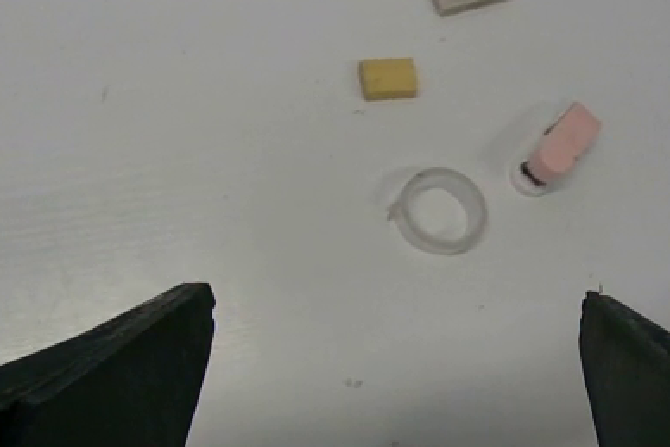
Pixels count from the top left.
> Tell me how much farther the gripper must advance to line up with the pink eraser at pixel (570, 135). Round it.
About 22 cm.
> left or right of the jaws: the pink eraser at pixel (570, 135)
The pink eraser at pixel (570, 135)? right.
